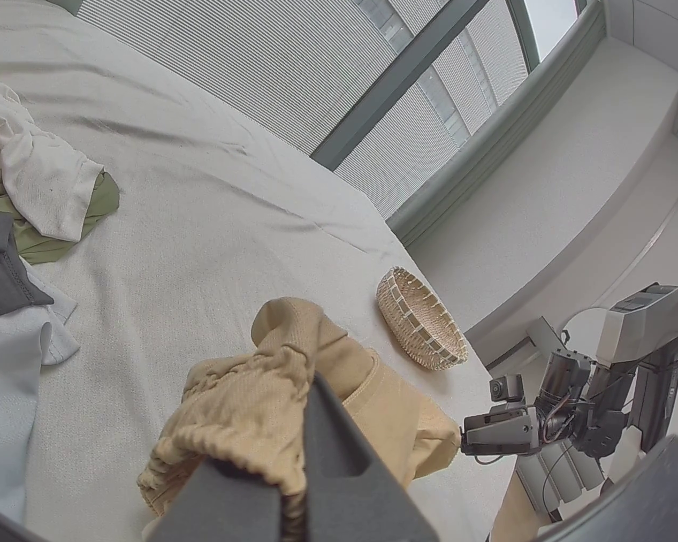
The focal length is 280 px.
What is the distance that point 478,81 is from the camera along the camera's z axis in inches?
55.47

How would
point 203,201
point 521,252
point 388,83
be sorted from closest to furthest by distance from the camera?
point 203,201, point 388,83, point 521,252

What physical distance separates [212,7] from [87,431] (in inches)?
49.74

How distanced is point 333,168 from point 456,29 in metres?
1.008

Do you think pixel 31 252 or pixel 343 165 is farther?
pixel 343 165

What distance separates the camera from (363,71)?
1.198m

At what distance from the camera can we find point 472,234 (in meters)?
1.988

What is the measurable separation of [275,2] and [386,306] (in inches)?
46.72

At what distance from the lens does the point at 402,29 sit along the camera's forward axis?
1094 mm

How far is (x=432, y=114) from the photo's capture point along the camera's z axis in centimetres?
145.4

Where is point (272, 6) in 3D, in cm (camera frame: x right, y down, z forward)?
(-22.1, -104.7, 77.8)

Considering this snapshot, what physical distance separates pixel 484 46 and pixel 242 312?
190.5 centimetres

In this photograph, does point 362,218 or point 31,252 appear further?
point 362,218

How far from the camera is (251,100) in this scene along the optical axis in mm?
1050

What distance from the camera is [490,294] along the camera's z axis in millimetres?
1881

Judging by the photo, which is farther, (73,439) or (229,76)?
(229,76)

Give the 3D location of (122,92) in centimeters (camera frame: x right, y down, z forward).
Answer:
(-43.6, -36.0, 38.1)

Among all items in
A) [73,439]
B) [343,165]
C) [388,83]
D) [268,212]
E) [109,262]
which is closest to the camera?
[73,439]

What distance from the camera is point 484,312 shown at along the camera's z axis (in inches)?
74.49

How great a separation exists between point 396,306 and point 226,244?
34.9 cm

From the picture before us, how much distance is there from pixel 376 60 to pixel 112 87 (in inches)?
50.00

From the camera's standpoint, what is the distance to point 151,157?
13.85 inches

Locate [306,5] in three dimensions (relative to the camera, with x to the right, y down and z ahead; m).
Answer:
(-0.082, -1.093, 0.830)
